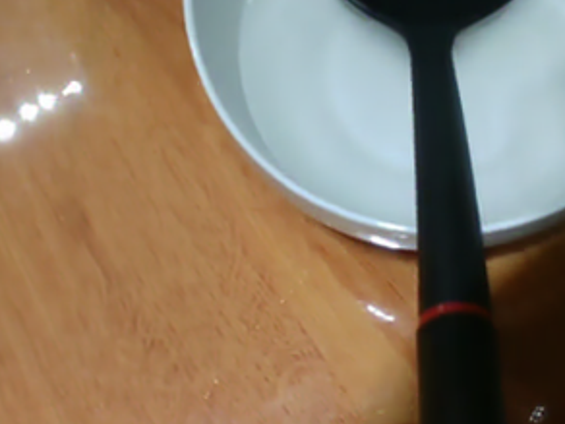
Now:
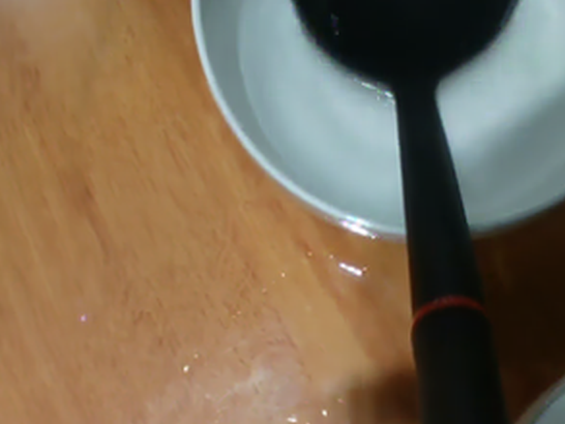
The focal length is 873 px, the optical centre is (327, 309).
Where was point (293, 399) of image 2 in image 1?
[327, 416]
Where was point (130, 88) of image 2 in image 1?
[120, 108]
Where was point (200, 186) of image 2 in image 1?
[203, 200]
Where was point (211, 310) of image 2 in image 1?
[228, 329]
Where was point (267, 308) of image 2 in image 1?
[289, 320]
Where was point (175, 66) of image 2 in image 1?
[165, 81]
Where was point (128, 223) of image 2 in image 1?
[130, 247]
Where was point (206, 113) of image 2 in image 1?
[202, 124]
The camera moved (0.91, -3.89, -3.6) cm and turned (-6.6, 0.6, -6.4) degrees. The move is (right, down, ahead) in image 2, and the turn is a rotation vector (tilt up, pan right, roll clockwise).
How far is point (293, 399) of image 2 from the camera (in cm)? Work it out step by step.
In image 1: (327, 416)
Lens distortion: small
Corrected for the turn = (327, 416) rotated by (6.6, -0.6, 6.4) degrees = (312, 314)
Shift in y = 314 - 399 = -85 px
Pixels from centre = 314 - 309 = 5 px
Depth = (focal length × move down - pixels from centre × move ahead) / shift = (873 × (-3.89) - 5 × (-3.6)) / (-85) = (-3395.97 - (-18)) / (-85) = -3377.97 / (-85) = 39.7 cm
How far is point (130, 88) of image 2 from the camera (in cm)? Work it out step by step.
In image 1: (120, 108)
Lens distortion: small
Corrected for the turn = (120, 108) rotated by (6.6, -0.6, 6.4) degrees = (133, -25)
Shift in y = -25 - 88 = -113 px
Pixels from centre = -25 - 309 = -334 px
Depth = (focal length × move down - pixels from centre × move ahead) / shift = (873 × (-3.89) - (-334) × (-3.6)) / (-113) = (-3395.97 - 1202.4) / (-113) = -4598.37 / (-113) = 40.7 cm
